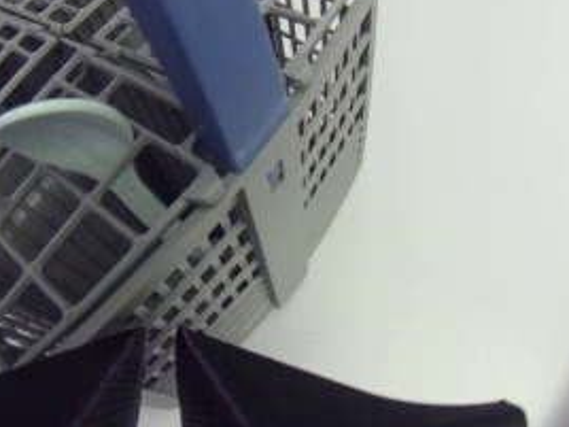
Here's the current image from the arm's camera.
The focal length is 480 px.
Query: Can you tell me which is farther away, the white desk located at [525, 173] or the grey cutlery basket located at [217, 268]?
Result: The white desk, it's more distant.
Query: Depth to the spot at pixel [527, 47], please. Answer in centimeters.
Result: It's roughly 25.5 centimeters from the lens.
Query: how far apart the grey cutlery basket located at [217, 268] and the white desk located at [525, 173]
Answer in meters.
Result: Around 0.173 meters.
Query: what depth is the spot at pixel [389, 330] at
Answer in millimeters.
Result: Close to 197 millimeters.
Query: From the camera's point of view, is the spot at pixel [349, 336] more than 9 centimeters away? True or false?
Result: True.
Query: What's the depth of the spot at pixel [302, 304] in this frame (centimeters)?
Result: Close to 20.4 centimeters.
